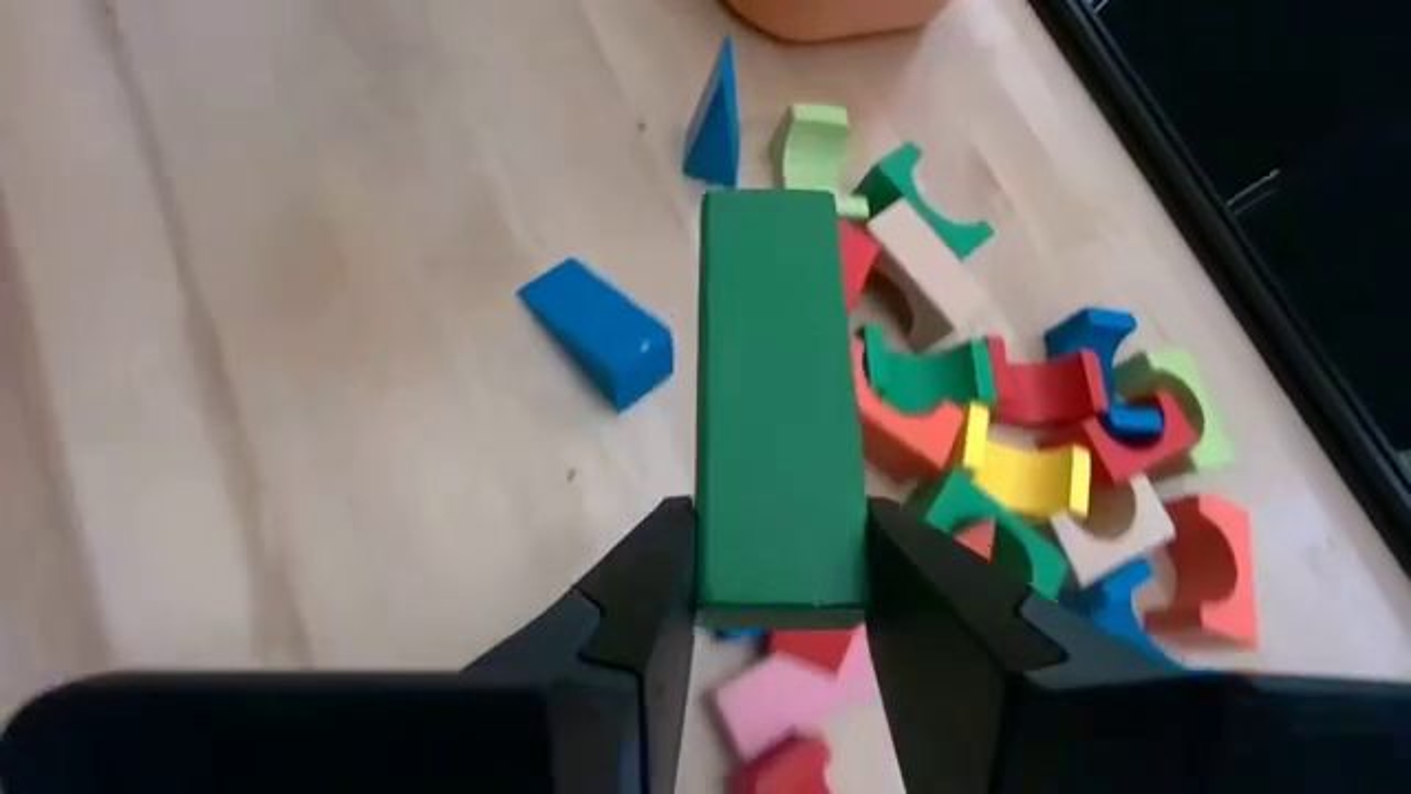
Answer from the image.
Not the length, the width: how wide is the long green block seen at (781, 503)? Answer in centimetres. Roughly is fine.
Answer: 2
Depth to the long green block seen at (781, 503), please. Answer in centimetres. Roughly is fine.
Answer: 10
